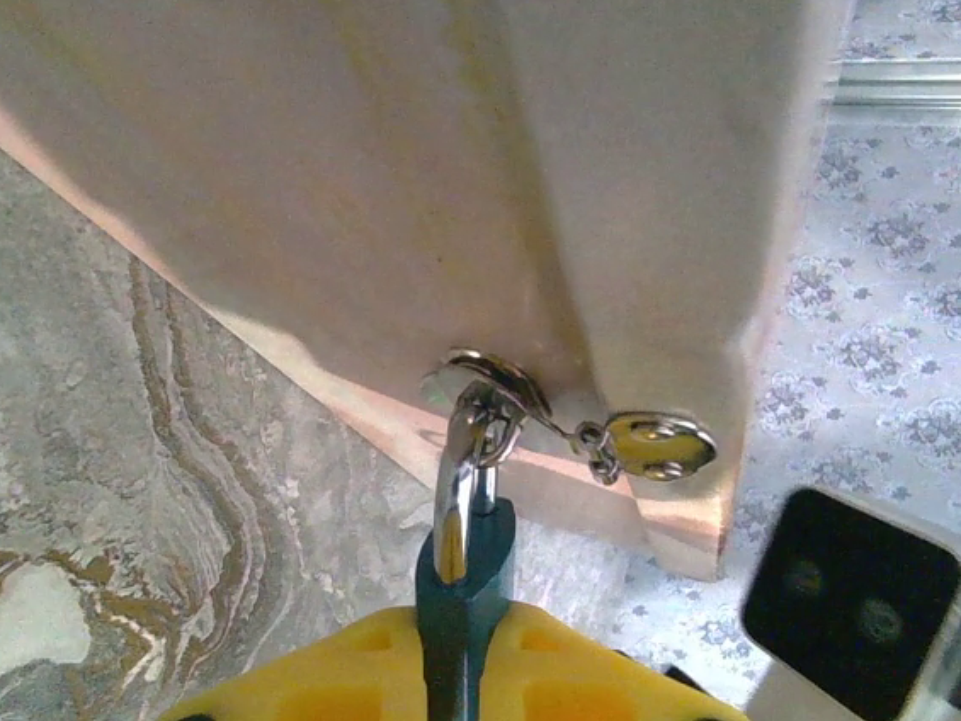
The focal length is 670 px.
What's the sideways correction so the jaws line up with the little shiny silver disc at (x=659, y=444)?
Right by 1.0 in
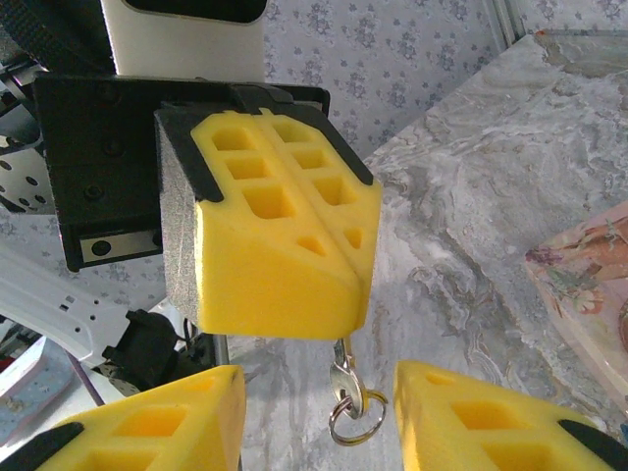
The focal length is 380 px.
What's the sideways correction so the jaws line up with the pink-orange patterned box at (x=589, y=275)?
Right by 7.0 in
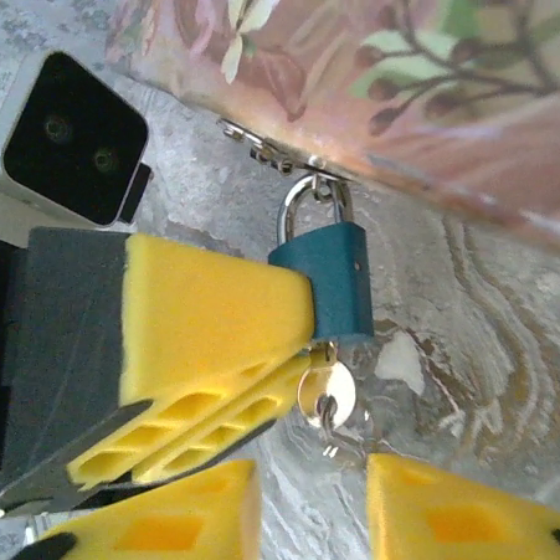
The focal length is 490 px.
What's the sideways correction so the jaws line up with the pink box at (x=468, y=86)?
Right by 0.5 in
